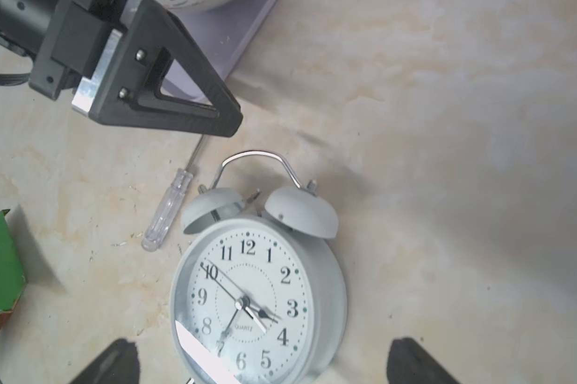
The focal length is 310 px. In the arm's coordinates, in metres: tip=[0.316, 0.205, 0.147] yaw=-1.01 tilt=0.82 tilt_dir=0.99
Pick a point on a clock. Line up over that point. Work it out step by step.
Clock: at (259, 300)
Spot straight below the gripper: (337, 298)
Gap right in the image ≈ -0.042 m
Gap up in the image ≈ -0.001 m
Image right, in the arm's axes = (cos(yaw), sin(yaw)) = (cos(-1.01), sin(-1.01)) = (0.532, -0.847)
Image up, in the arm's axes = (-sin(yaw), cos(yaw)) = (0.847, 0.532)
Move = gap right * image right + gap up * image up = -0.042 * (0.532, -0.847) + (-0.001) * (0.847, 0.532) = (-0.023, 0.035) m
Goal = tip + move = (0.316, 0.205) + (-0.023, 0.035) = (0.293, 0.240) m
Distance to move = sqrt((-0.023)^2 + 0.035^2) = 0.042 m
Lined up already (within 0.02 m)? 0.042 >= 0.02, so no
